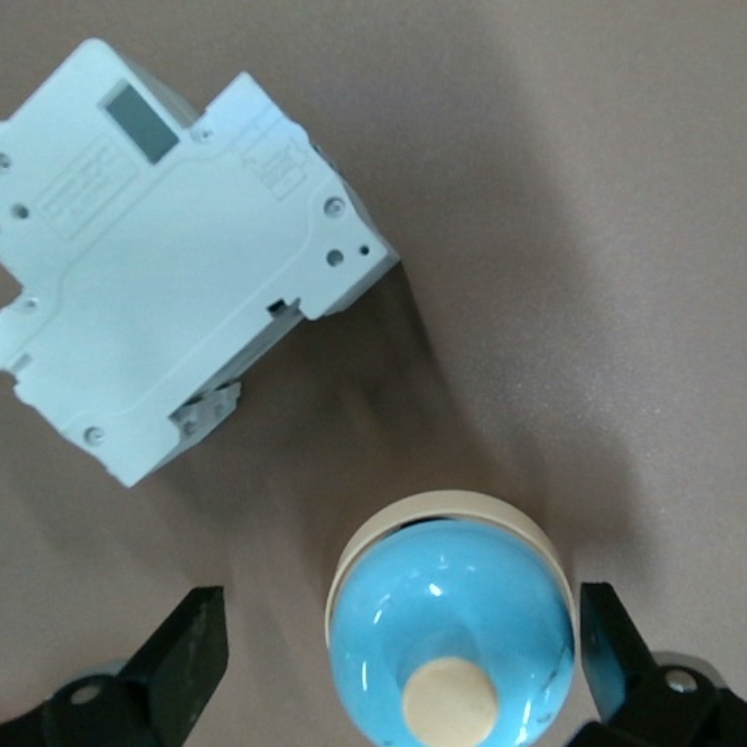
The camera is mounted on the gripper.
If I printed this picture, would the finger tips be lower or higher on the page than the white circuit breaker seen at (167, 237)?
lower
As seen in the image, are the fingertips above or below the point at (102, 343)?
below
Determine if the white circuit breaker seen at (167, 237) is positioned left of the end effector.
yes
